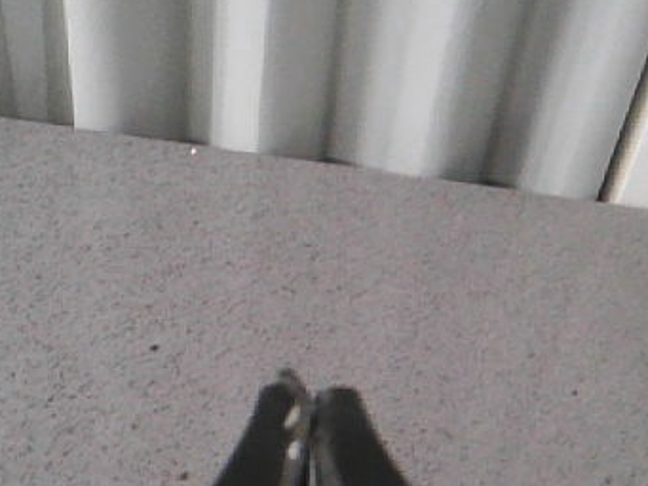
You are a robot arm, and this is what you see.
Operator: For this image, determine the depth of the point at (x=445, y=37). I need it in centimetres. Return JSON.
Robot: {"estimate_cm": 65.6}
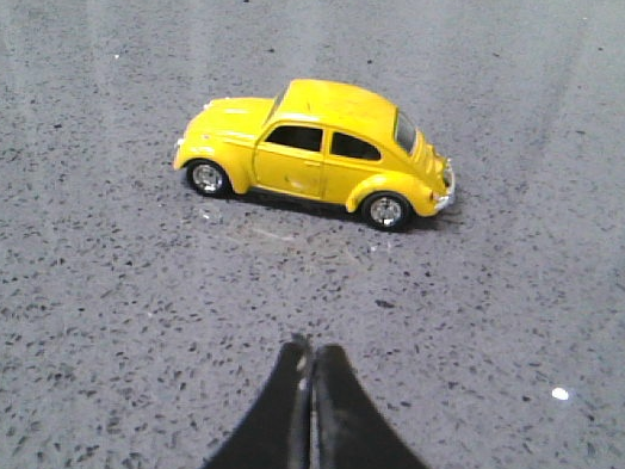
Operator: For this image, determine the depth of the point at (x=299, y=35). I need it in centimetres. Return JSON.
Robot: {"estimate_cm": 38.1}
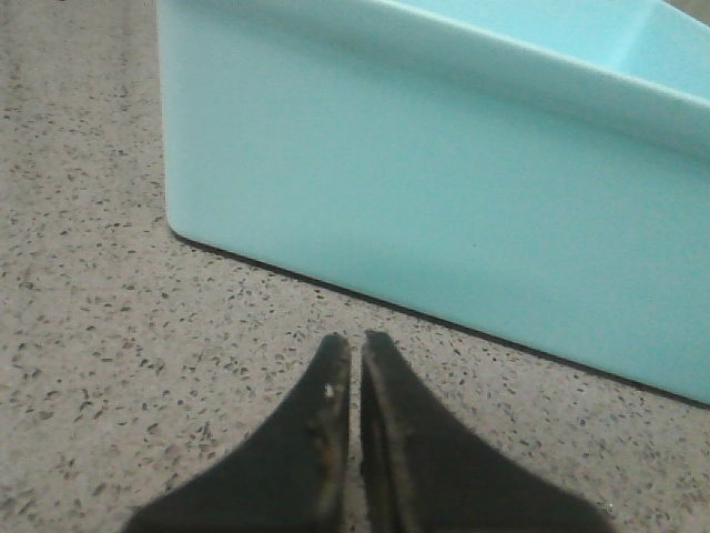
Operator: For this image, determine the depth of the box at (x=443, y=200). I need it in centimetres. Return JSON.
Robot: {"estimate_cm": 16.8}
